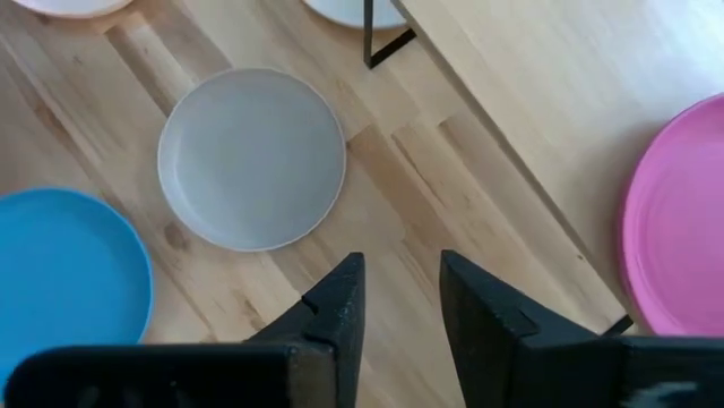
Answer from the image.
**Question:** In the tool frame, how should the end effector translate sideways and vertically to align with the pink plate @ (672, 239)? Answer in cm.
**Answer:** 19.9 cm to the right; 5.5 cm down

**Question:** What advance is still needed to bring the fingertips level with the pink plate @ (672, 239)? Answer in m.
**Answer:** 0.132 m

